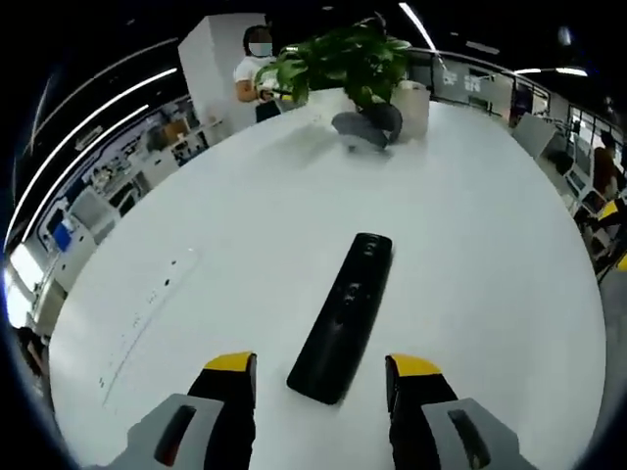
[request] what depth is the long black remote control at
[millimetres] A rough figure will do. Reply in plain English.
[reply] The distance between the lens and the long black remote control is 126 mm.
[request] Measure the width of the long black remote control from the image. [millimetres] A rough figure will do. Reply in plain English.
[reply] Side to side, the width of the long black remote control is about 42 mm.
